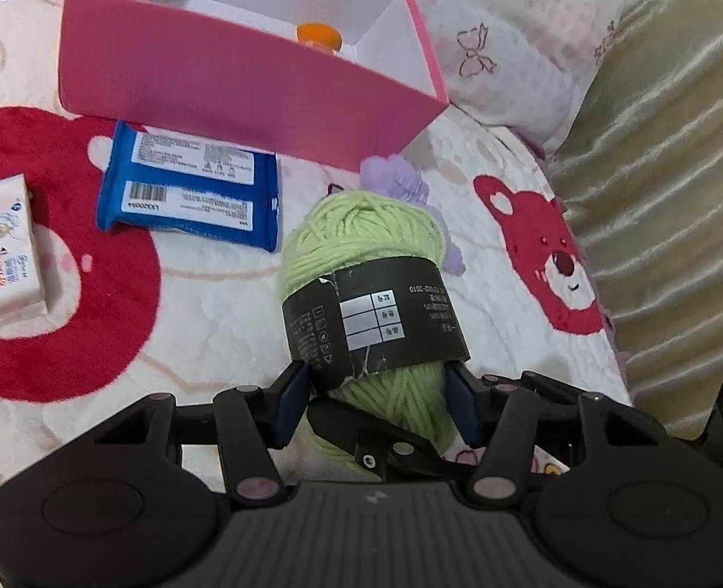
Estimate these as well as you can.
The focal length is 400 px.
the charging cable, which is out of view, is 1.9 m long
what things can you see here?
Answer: a green ball of yarn, a blue packet, a pink box, a small purple fuzzy thing, a white packet and a pillow on a bed, with a black gripper in front.
What's the depth of the bedspread at (x=196, y=311) in this frame? Measure in centimetres. A rough figure will do. Don't use digits.
Answer: twenty-three centimetres
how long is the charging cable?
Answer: 1.9 m
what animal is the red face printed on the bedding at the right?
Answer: bear
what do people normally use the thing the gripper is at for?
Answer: knitting or crochet
